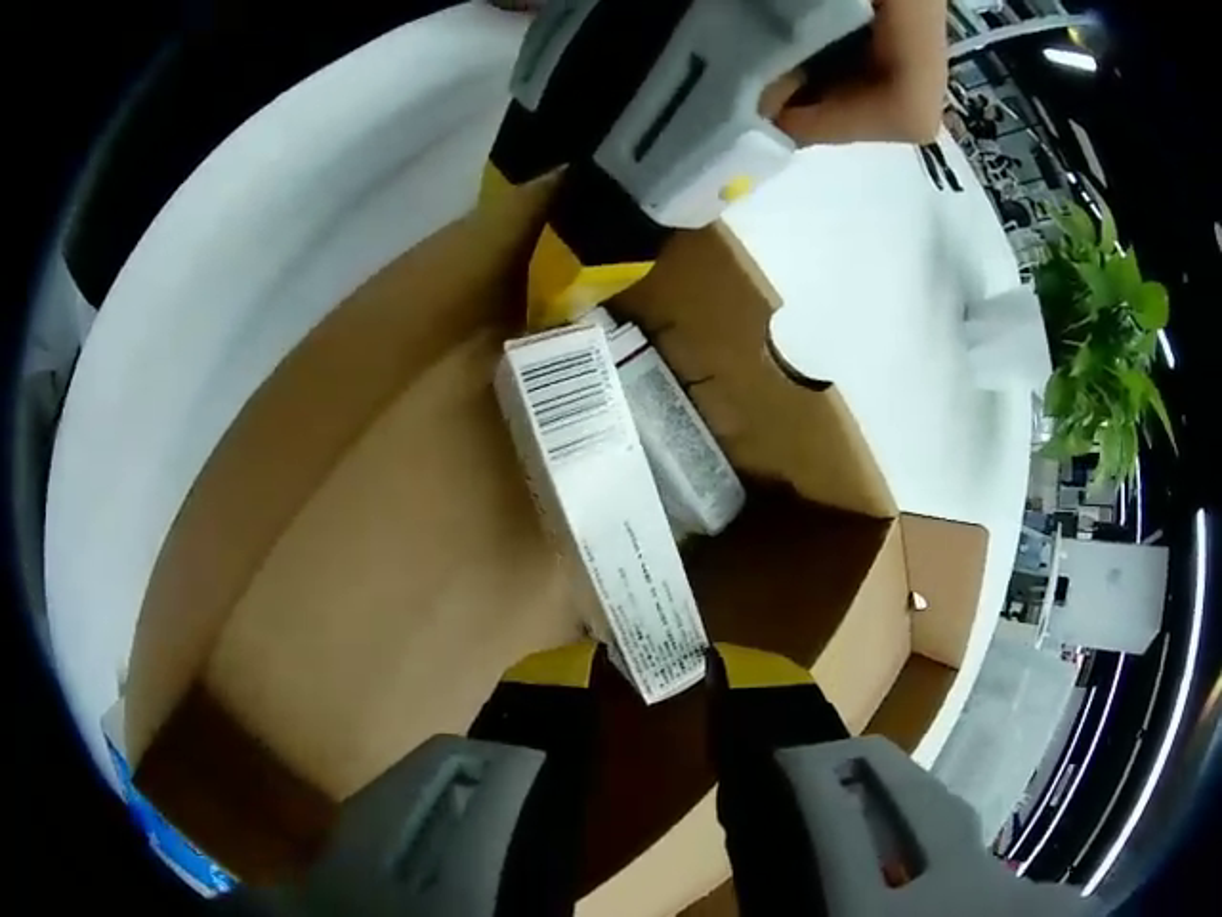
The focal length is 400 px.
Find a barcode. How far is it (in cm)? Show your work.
Pixel: (566, 386)
Opposite edges: (560, 356), (587, 450)
Size in pixels = sqrt((587 - 560)^2 + (450 - 356)^2) = 98 px
Physical size ≈ 2.5 cm
Depth = focal length * physical size / size in pixels = 400 * 2.5 / 98 = 10.2 cm
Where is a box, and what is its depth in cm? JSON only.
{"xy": [358, 568], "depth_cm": 12.6}
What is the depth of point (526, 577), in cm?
15.8
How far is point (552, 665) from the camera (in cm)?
8.7
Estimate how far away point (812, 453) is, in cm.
13.5
